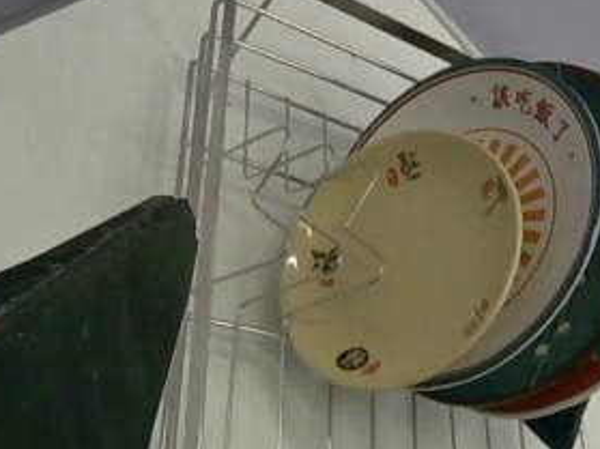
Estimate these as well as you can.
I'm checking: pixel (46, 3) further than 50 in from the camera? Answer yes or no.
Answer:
no
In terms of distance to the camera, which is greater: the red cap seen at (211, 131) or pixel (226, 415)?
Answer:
not in view
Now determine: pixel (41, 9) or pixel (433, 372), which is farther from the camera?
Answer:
pixel (41, 9)
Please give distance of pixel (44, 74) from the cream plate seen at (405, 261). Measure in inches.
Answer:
9
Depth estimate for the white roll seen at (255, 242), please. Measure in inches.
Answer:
not visible
